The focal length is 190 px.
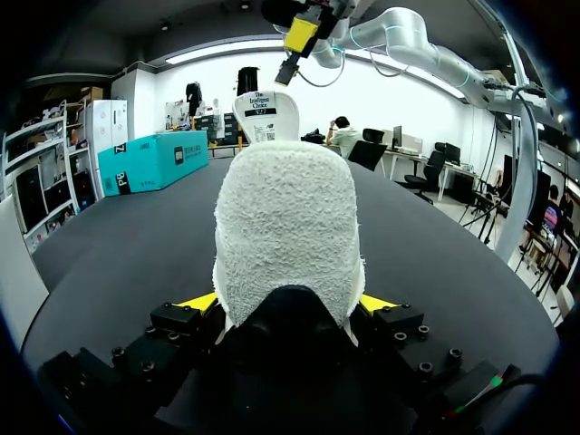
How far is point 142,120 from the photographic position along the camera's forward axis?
92.55 inches

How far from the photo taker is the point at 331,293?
74mm

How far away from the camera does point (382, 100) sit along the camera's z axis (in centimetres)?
266.8

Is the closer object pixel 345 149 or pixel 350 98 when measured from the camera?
pixel 345 149

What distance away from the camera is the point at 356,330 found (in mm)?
81

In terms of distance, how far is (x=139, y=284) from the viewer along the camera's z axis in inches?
5.61

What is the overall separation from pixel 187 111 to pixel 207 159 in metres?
2.968

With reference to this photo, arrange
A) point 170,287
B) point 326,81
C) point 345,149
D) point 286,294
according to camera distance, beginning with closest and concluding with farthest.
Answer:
point 286,294 < point 170,287 < point 345,149 < point 326,81

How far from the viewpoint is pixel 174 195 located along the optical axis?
0.393 metres

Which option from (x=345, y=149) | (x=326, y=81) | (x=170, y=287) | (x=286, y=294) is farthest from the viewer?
(x=326, y=81)

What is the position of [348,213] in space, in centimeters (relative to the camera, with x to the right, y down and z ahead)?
(2.3, -0.3, 7.1)

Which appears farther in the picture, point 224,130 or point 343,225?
point 224,130

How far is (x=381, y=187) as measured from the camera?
0.476 meters

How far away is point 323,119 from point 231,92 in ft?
5.405

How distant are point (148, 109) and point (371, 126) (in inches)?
163.65

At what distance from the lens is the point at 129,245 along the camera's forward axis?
20.0 centimetres

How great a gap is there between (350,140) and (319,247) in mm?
2415

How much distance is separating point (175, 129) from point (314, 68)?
2.666m

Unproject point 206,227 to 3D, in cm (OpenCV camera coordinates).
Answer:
(-11.7, 0.7, 25.5)

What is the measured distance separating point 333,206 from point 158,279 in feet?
0.594

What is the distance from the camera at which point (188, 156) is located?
1.901ft

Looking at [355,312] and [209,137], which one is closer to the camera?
[355,312]

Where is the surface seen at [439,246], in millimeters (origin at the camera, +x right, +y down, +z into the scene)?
(221, 35, 215)
